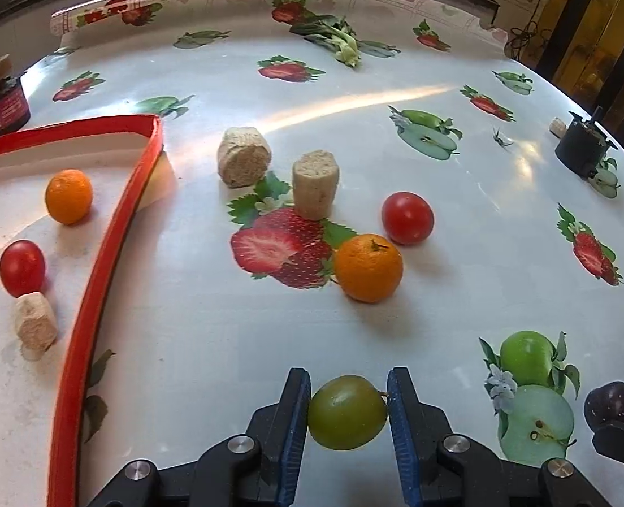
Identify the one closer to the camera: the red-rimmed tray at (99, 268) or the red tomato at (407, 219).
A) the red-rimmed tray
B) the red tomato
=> A
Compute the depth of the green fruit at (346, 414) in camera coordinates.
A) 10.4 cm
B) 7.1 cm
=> A
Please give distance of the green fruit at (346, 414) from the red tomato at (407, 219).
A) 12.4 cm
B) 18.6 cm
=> A
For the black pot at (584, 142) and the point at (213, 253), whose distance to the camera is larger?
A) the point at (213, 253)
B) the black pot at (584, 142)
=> B
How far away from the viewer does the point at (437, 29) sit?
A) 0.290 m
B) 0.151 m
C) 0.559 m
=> C
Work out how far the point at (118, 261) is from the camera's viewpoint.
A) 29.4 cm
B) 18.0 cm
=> B
